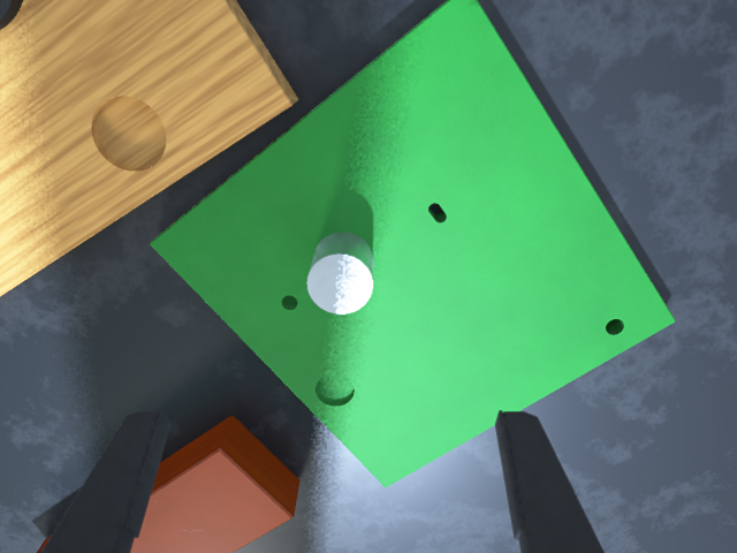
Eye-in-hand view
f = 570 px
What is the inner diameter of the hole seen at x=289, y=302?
0.7 cm
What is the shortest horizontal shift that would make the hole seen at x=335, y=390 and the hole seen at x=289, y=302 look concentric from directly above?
4.9 cm
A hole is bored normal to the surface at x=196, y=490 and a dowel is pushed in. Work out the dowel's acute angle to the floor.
90 deg
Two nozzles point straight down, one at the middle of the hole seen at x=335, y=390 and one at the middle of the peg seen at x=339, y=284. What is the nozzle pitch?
6.6 cm
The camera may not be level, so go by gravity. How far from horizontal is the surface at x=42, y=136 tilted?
0 deg
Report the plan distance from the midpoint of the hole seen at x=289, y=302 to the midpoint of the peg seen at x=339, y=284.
3.1 cm
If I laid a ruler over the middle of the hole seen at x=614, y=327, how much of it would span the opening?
0.8 cm
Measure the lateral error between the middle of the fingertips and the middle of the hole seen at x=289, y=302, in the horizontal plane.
3.9 cm
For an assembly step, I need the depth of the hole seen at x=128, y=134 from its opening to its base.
0.5 cm
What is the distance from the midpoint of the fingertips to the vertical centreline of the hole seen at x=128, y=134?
9.5 cm
